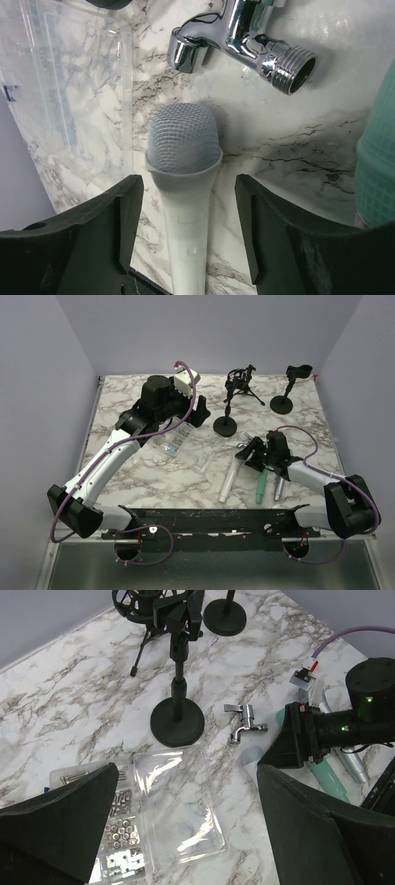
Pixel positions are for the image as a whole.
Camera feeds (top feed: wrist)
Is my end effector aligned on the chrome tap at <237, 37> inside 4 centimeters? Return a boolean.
False
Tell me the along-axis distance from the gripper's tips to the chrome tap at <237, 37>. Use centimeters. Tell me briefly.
Roughly 2.8 centimeters.
